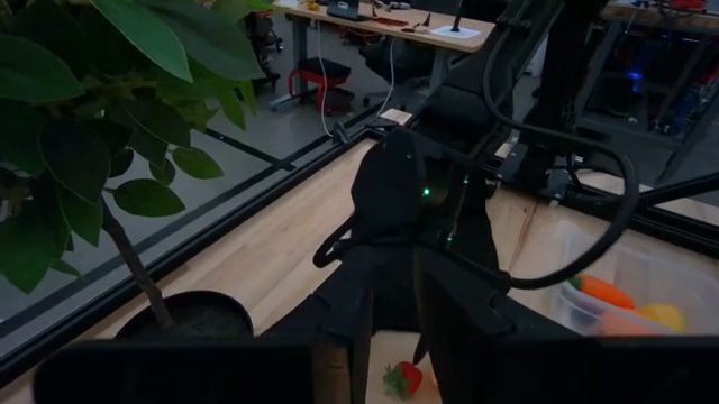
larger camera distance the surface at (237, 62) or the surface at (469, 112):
The surface at (469, 112).
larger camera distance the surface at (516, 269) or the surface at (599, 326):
The surface at (516, 269).
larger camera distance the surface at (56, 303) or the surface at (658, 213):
The surface at (56, 303).
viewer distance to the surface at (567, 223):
63.5 centimeters.
